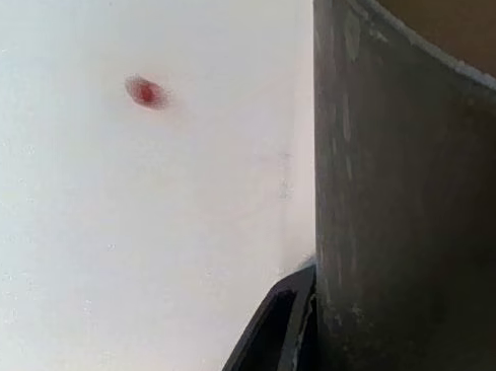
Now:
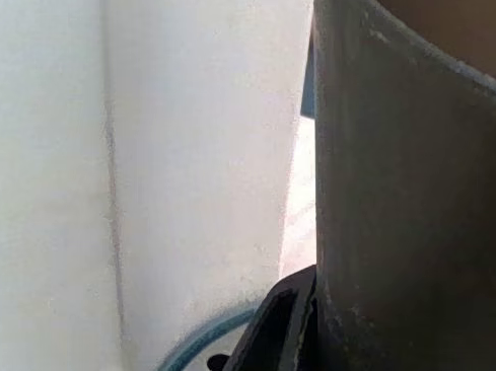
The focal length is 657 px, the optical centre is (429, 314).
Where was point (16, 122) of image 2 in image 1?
[231, 104]
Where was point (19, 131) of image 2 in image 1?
[232, 109]
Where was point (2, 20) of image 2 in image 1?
[233, 44]
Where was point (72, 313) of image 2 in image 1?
[243, 231]
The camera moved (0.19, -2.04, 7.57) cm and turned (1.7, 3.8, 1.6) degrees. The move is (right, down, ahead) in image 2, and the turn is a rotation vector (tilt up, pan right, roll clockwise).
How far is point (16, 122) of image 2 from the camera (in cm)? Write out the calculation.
In image 1: (231, 104)
Lens distortion: too large to triangulate
Depth ≈ 12.1 cm
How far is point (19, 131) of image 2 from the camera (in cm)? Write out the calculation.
In image 1: (232, 109)
Lens distortion: too large to triangulate
Depth ≈ 12.2 cm
